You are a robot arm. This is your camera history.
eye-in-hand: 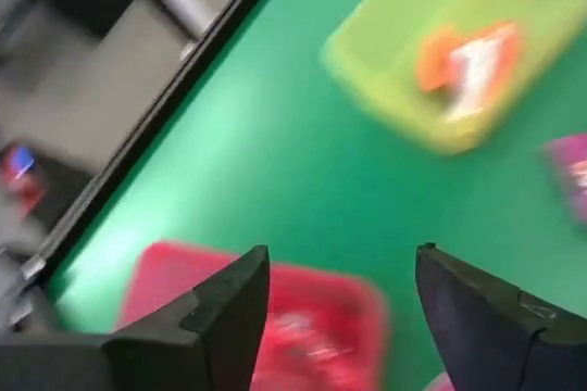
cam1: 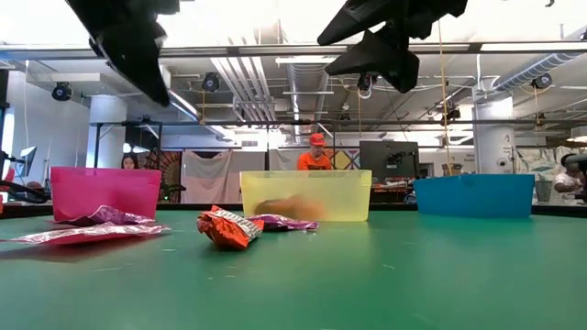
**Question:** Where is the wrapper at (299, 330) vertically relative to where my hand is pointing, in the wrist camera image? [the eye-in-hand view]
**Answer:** down: 10.6 cm

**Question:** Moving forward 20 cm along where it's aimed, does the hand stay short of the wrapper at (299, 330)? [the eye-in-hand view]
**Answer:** nope

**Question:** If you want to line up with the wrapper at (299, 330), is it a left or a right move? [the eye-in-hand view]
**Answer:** left

